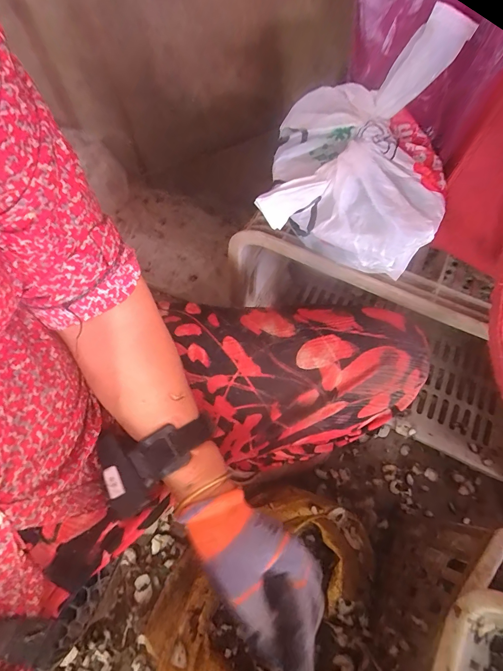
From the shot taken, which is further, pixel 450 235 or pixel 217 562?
pixel 450 235

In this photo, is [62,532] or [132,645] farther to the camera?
[132,645]

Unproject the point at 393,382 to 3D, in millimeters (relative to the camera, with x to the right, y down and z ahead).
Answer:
(126, 42, 313)

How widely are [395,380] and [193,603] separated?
1.437ft

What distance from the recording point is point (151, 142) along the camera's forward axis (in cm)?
77.3

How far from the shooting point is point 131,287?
0.291 m

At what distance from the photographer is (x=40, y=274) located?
0.765 feet

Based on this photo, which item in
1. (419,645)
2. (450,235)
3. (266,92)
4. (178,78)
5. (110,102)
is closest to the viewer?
(450,235)

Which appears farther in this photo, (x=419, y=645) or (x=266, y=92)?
(x=266, y=92)

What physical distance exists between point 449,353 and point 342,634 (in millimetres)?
506

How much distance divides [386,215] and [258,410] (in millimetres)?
200

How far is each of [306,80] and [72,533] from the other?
2.095ft

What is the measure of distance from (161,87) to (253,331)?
0.609 metres

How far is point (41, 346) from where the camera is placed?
11.20 inches

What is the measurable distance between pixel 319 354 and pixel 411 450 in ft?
1.626

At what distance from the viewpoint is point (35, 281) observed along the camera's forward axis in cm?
23.6

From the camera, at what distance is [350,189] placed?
29.1 cm

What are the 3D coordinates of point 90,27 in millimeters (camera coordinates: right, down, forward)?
(-289, -553, 635)

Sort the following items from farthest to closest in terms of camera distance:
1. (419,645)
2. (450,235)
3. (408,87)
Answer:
(419,645), (450,235), (408,87)

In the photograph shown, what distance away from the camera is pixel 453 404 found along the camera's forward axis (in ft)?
2.081

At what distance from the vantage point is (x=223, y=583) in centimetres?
25.4

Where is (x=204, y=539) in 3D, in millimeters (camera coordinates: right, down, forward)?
(-35, 153, 266)

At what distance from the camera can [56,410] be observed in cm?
26.9
